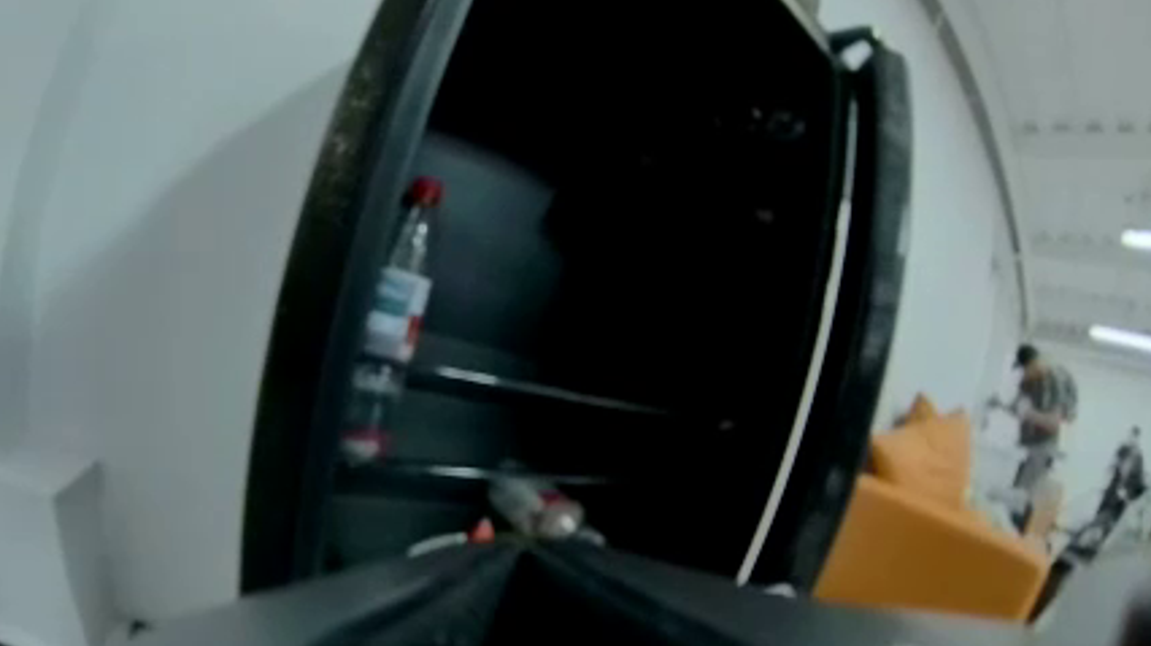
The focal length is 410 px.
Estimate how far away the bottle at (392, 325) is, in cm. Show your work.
True size ≈ 30.9 cm
Edges: (358, 463), (429, 180)
Size in pixels = √((429 − 358)² + (463 − 180)²) = 292 px
Depth = focal length × true size ÷ size in pixels = 410 × 30.9 ÷ 292 = 43.4 cm
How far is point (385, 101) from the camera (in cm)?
13.9
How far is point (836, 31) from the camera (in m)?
0.278
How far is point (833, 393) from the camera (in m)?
0.277
